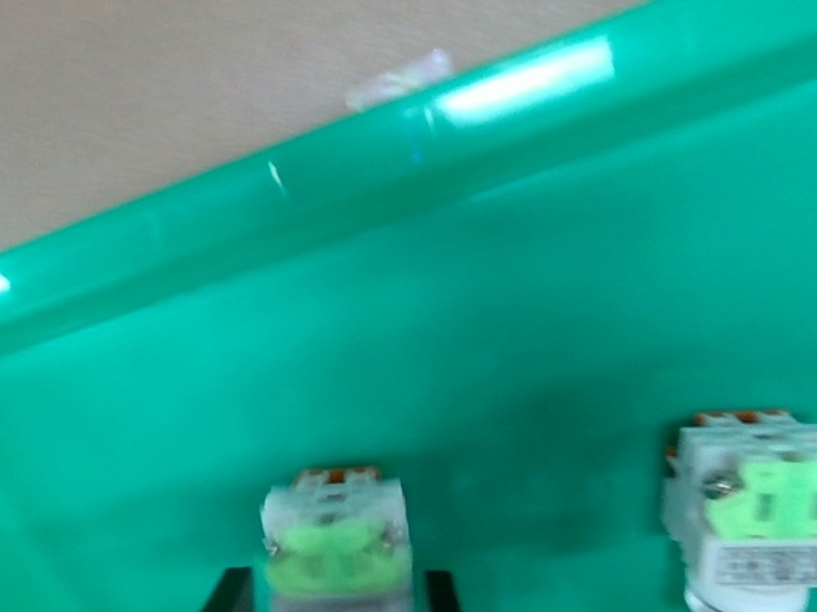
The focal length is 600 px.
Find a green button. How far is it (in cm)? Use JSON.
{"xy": [335, 563], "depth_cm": 15.0}
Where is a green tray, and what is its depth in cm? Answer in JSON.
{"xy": [524, 310], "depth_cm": 16.0}
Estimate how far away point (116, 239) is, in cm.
13.2
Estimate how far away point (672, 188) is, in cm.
14.4
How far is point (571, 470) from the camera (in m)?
0.176
